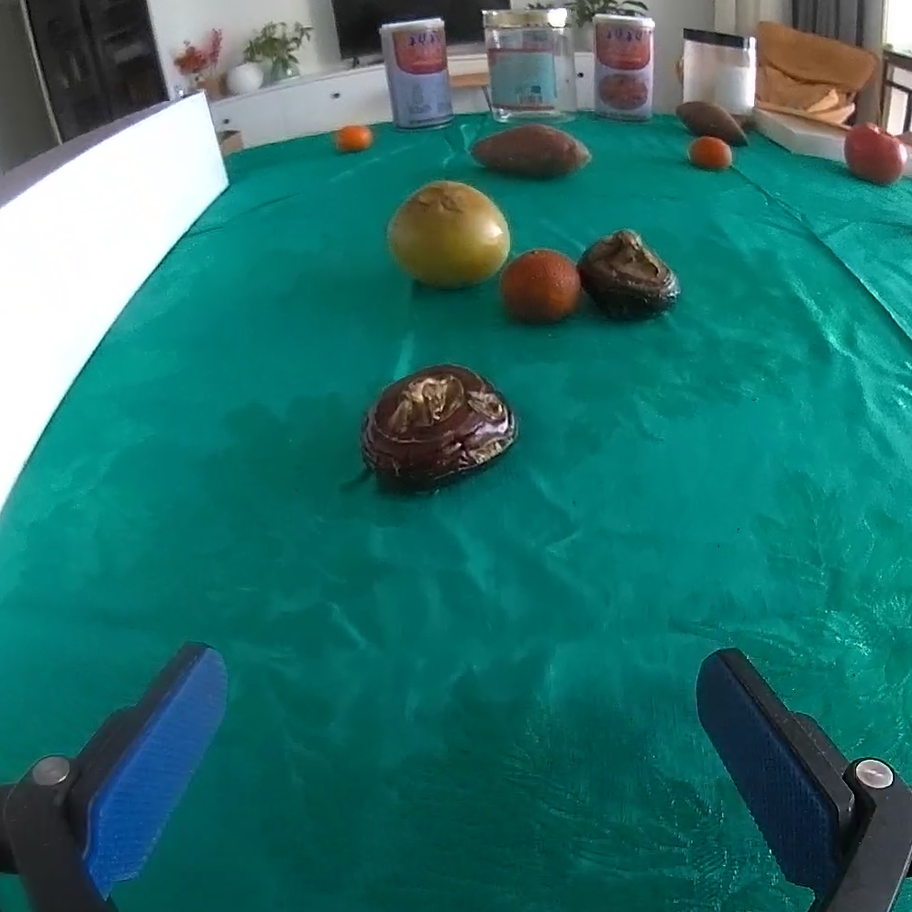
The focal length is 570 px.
Would the red apple be in the half of this photo touching the neighbouring image if the neighbour went on the right?

yes

In 'the small rough orange fruit at column 707, row 151 is ___ the camera than the brown fruit at column 539, row 284', which phrase, farther from or closer to, would make the sentence right?

farther from

With focus locked on the small rough orange fruit at column 707, row 151, does the brown fruit at column 539, row 284 sit behind the focus or in front of the focus?

in front of the focus

If the box drawn around the small rough orange fruit at column 707, row 151 is expanded until it covers the red apple too, which vertical edge of the box stays where it was, the right or left one?

left

To list the yellow-green fruit at column 448, row 234 ahead of the small rough orange fruit at column 707, row 151 when naming things across the image from one edge to the other, which edge, left or right, do you begin at?

left

Would it be incorrect to say the yellow-green fruit at column 448, row 234 sits farther from the lens than the red apple?

yes

